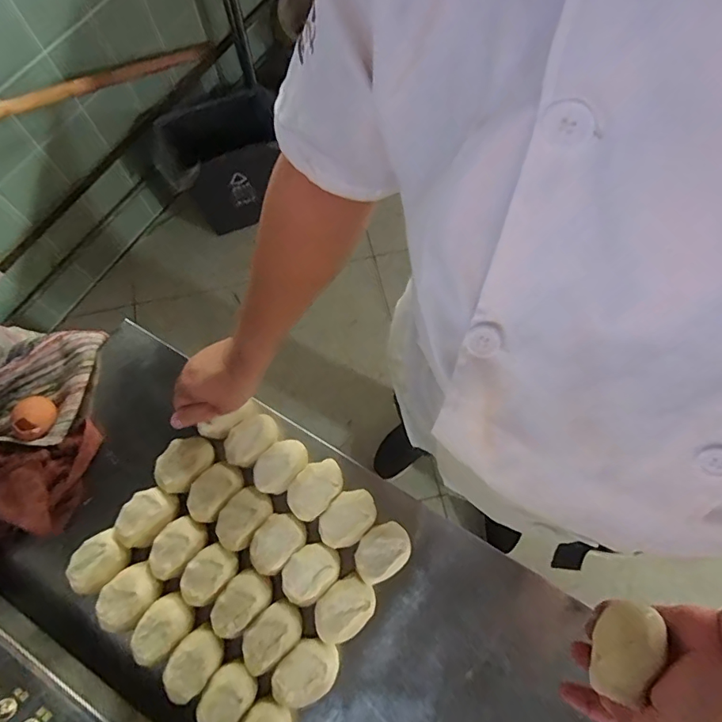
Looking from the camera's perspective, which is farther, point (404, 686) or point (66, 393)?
point (66, 393)

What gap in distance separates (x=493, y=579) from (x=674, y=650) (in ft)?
0.68

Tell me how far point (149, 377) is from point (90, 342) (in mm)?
93

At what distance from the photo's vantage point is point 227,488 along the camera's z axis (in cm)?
53.6

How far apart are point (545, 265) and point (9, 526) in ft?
2.10

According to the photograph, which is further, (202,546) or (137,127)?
(137,127)

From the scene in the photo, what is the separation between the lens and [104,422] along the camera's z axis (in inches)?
23.52

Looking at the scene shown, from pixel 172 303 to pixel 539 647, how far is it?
144.8 centimetres

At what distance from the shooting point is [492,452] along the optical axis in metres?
0.30

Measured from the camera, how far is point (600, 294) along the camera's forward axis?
0.747 ft

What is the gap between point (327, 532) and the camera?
51.4 cm

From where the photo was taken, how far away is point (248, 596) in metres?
0.50

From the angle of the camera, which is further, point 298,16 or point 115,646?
point 298,16

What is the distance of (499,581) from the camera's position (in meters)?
0.54

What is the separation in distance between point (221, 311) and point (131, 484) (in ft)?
3.69

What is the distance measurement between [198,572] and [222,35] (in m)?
1.79

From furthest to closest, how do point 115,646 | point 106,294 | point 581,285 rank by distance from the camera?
point 106,294 > point 115,646 > point 581,285

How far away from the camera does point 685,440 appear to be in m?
0.24

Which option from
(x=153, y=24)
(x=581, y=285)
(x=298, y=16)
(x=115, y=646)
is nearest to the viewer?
(x=581, y=285)

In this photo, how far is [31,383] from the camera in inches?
24.11

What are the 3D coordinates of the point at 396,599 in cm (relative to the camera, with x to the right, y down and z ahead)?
(3.9, 26.7, 52.2)

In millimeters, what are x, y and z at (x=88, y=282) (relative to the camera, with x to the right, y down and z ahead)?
(-941, -272, 1611)

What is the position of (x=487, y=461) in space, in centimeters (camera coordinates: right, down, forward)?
(8.2, 6.5, 30.2)
